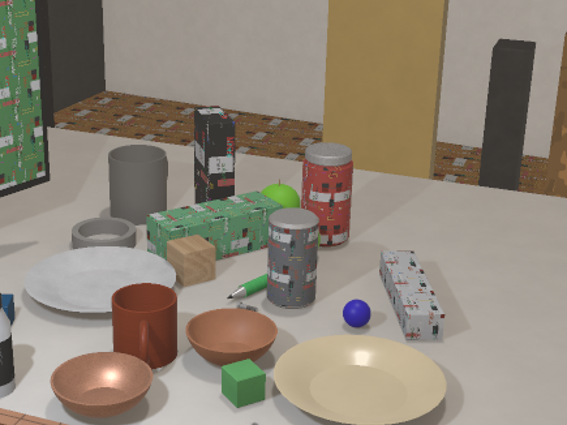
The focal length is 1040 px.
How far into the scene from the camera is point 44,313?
1357 mm

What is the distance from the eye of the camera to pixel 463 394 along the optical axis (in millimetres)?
1212

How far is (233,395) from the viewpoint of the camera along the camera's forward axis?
3.826ft

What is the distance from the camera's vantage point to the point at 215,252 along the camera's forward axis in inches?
59.81

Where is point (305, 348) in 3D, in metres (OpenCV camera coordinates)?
(0.026, 0.164, 1.258)

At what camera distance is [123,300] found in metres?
1.268

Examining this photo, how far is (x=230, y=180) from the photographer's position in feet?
5.223

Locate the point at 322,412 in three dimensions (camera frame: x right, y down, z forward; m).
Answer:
(0.042, 0.218, 1.142)

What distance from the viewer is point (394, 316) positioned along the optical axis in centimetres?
138.4

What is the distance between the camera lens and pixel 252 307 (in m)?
1.379

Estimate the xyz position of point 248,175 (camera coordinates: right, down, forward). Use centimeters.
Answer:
(-6.3, -6.6, 186.2)

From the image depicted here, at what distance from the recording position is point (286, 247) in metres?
1.355
